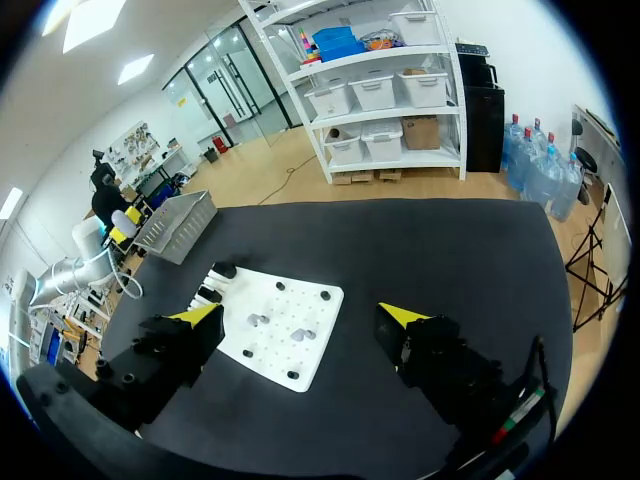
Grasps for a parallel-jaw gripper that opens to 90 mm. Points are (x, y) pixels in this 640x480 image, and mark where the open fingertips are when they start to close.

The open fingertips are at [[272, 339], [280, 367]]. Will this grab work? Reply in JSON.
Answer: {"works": false, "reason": "misses"}

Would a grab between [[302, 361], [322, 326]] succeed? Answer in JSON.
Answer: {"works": false, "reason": "misses"}

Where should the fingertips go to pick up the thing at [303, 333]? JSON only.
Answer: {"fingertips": [[300, 326], [309, 346]]}

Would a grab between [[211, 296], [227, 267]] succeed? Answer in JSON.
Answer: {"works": false, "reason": "blocked"}

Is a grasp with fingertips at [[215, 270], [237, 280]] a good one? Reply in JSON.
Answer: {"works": true}

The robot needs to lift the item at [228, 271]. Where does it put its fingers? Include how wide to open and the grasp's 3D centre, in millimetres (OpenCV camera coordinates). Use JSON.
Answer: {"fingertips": [[221, 282], [233, 262]], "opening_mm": 47, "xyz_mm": [-157, 78, 395]}

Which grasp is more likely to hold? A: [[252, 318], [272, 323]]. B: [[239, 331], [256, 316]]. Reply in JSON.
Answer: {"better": "A", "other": "slips"}

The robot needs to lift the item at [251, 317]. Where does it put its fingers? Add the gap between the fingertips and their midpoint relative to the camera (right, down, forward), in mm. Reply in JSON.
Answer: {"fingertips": [[253, 336], [269, 309]], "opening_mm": 49, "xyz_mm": [-68, 134, 291]}

